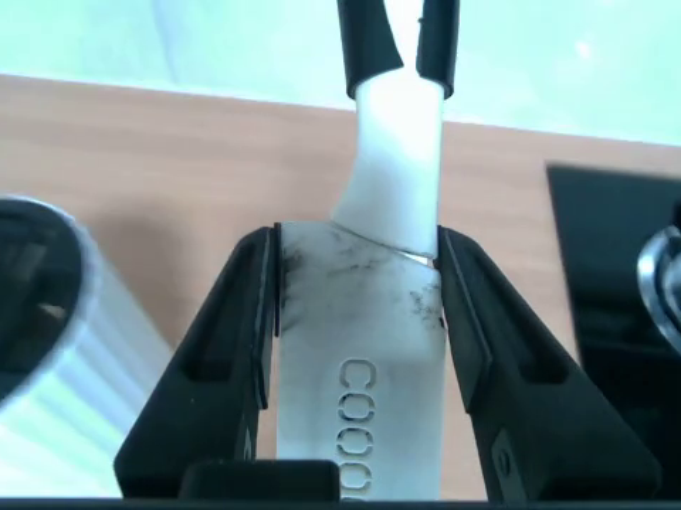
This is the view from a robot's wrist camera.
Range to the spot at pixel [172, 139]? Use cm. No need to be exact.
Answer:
Around 65 centimeters.
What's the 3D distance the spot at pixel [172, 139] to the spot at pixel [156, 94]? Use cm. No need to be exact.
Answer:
Around 9 centimeters.
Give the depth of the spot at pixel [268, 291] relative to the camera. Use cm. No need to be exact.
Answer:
Around 11 centimeters.
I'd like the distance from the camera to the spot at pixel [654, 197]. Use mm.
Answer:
Around 585 millimeters.
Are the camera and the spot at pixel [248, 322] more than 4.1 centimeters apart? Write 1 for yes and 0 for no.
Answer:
1
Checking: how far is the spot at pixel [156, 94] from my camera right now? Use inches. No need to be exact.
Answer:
Around 27 inches.
